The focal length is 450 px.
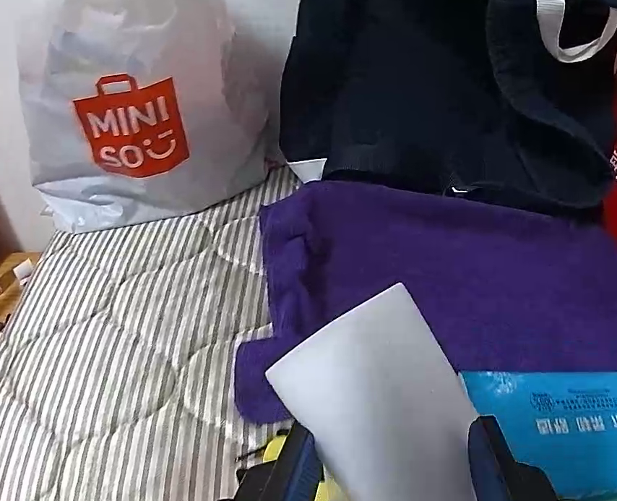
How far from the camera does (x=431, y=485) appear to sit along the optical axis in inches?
4.04

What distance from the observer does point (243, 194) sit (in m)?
0.471

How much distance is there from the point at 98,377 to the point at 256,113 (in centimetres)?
28.9

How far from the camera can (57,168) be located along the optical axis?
14.52 inches

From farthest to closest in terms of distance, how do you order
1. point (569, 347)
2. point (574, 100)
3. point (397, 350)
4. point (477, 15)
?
1. point (574, 100)
2. point (477, 15)
3. point (569, 347)
4. point (397, 350)

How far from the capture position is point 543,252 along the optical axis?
41.6 cm

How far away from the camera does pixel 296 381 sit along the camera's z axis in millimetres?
117

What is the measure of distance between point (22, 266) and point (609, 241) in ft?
2.666

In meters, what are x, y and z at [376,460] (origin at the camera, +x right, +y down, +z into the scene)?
(0.017, 0.055, 0.106)

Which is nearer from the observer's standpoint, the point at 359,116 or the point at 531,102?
the point at 531,102

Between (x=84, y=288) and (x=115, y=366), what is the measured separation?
9.5 cm

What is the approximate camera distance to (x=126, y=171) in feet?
1.203

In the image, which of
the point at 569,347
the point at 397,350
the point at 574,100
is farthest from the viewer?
the point at 574,100

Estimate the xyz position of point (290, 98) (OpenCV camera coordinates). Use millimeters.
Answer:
(-23, -156, 440)

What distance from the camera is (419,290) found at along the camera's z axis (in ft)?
1.200

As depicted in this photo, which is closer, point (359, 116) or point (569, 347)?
point (569, 347)

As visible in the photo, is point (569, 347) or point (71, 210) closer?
point (569, 347)

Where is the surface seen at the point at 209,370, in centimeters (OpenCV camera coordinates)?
(-7.3, 8.3, 30.5)

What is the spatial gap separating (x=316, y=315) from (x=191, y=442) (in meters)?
0.125

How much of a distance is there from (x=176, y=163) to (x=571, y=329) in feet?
1.250

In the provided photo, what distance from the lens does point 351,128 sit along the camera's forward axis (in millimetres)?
448

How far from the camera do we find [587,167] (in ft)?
1.271

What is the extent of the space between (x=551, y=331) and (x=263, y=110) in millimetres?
359
